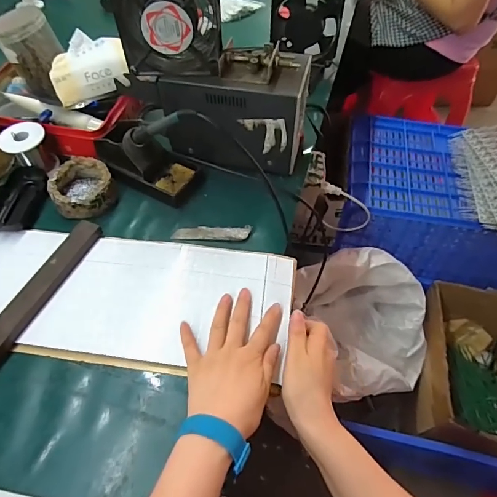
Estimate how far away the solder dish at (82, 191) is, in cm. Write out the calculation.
Edges: (46, 188), (116, 188)
Real size: about 10.0 cm
Size in pixels = 116 - 46 = 70 px
Focal length: about 390 px
Distance = focal length * real size / size in pixels = 390 * 10.0 / 70 = 55.7 cm
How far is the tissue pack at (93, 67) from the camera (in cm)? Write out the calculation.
Edges: (49, 71), (128, 70)
Real size: about 12.1 cm
Size in pixels = sqrt((128 - 49)^2 + (71 - 70)^2) = 79 px
Distance = focal length * real size / size in pixels = 390 * 12.1 / 79 = 59.7 cm
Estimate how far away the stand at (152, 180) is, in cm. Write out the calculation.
Edges: (107, 134), (190, 196)
Real size: about 14.9 cm
Size in pixels = sqrt((190 - 107)^2 + (196 - 134)^2) = 104 px
Distance = focal length * real size / size in pixels = 390 * 14.9 / 104 = 55.9 cm
